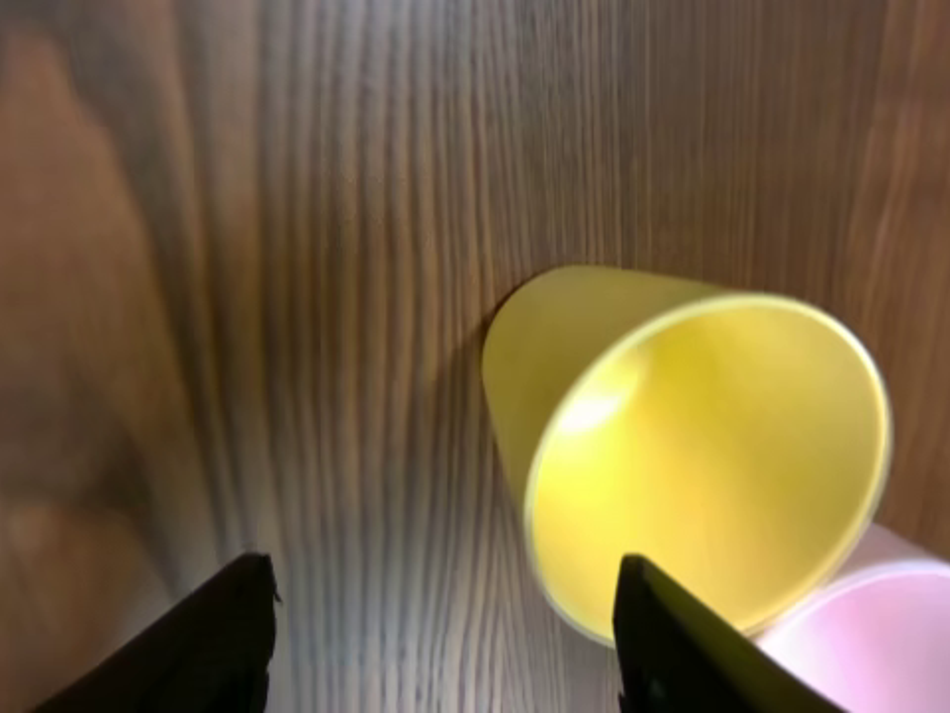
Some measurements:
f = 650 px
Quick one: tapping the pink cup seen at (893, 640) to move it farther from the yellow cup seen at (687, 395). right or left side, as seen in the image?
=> Left.
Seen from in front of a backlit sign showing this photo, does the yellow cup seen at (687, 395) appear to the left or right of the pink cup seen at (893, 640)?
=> Left.
